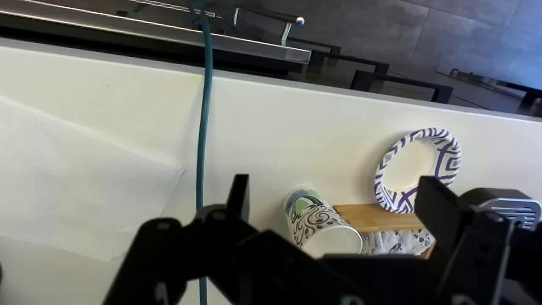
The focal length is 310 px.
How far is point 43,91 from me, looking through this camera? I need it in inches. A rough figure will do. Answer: Close to 14 inches.
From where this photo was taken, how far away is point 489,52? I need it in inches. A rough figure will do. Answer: Close to 60 inches.
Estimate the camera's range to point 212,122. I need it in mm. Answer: It's roughly 402 millimeters from the lens.
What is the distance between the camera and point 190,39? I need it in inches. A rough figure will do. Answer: 16 inches from the camera.
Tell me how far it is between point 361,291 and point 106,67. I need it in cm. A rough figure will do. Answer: Around 37 centimeters.
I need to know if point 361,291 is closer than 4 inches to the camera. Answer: Yes.
